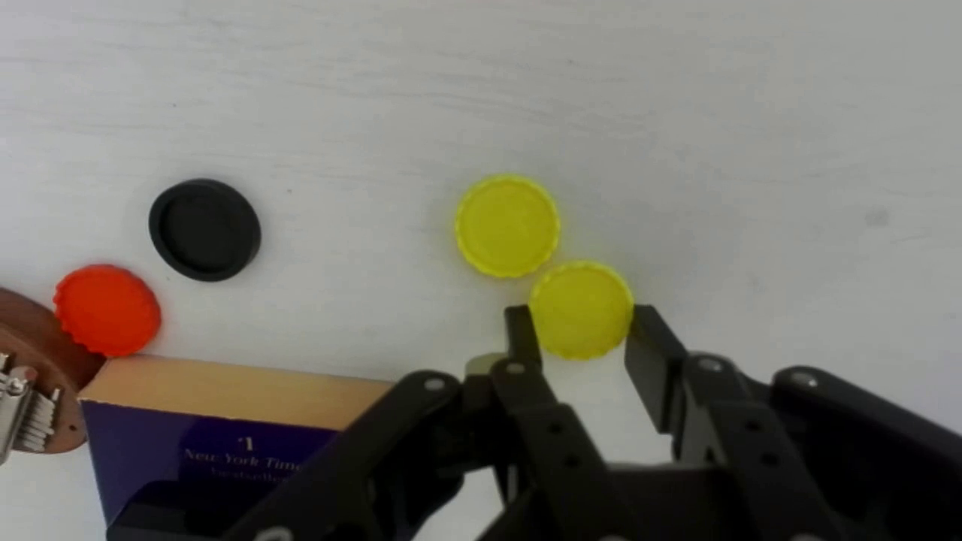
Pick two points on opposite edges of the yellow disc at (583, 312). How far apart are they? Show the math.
Real span ~ 3.0 cm
Edges: (569, 262), (597, 357)
Apparent span = sqrt((597 - 569)**2 + (357 - 262)**2) = 99 px
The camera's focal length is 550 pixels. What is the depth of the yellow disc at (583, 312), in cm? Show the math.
Depth = focal length * real span / apparent span = 550 * 3.0 / 99 = 16.7 cm
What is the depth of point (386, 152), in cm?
16.1
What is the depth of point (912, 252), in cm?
16.4
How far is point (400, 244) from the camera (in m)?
0.17
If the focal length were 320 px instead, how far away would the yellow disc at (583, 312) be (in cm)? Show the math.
Depth = focal length * real span / apparent span = 320 * 3.0 / 99 = 9.7 cm
